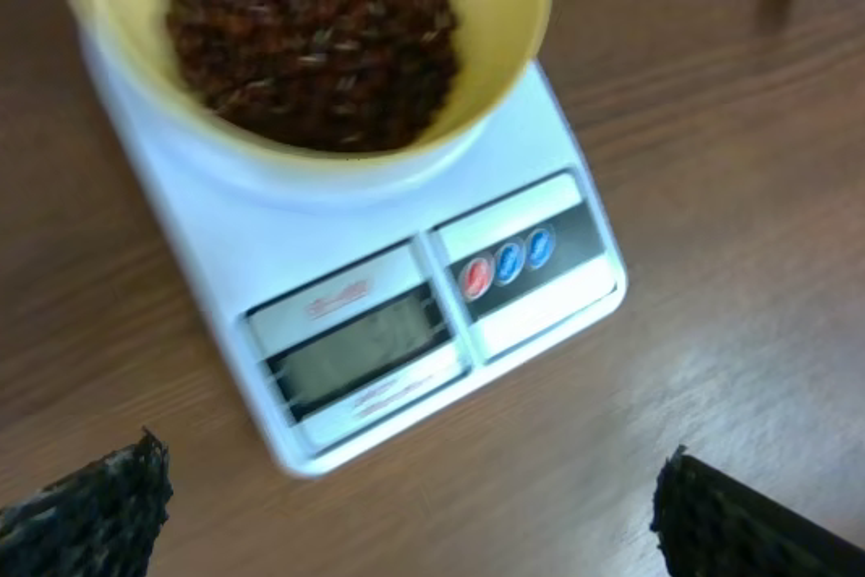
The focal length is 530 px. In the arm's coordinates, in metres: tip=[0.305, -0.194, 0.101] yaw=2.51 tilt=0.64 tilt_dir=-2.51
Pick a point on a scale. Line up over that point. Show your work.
Scale: at (371, 349)
Going straight down, the gripper lands at: (356, 427)
Error right in the image ≈ 0.004 m
Error up in the image ≈ 0.027 m
Image right, in the arm's axes = (cos(yaw), sin(yaw)) = (cos(2.51), sin(2.51)) = (-0.807, 0.590)
Image up, in the arm's axes = (-sin(yaw), cos(yaw)) = (-0.590, -0.807)
Move = error right * image right + error up * image up = 0.004 * (-0.807, 0.590) + 0.027 * (-0.590, -0.807) = (-0.019, -0.019) m
Goal = tip + move = (0.305, -0.194) + (-0.019, -0.019) = (0.286, -0.213) m
Length of the move = sqrt((-0.019)^2 + (-0.019)^2) = 0.027 m
Lined up before moving (within 0.02 m)? 0.027 >= 0.02, so no
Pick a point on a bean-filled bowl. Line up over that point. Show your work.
Bean-filled bowl: at (504, 73)
Going straight down, the gripper lands at: (356, 427)
Error right in the image ≈ 0.030 m
Error up in the image ≈ 0.100 m
Image right, in the arm's axes = (cos(yaw), sin(yaw)) = (cos(2.51), sin(2.51)) = (-0.807, 0.590)
Image up, in the arm's axes = (-sin(yaw), cos(yaw)) = (-0.590, -0.807)
Move = error right * image right + error up * image up = 0.030 * (-0.807, 0.590) + 0.100 * (-0.590, -0.807) = (-0.083, -0.063) m
Goal = tip + move = (0.305, -0.194) + (-0.083, -0.063) = (0.222, -0.257) m
Length of the move = sqrt((-0.083)^2 + (-0.063)^2) = 0.104 m
Lined up before moving (within 0.02 m)? 0.104 >= 0.02, so no
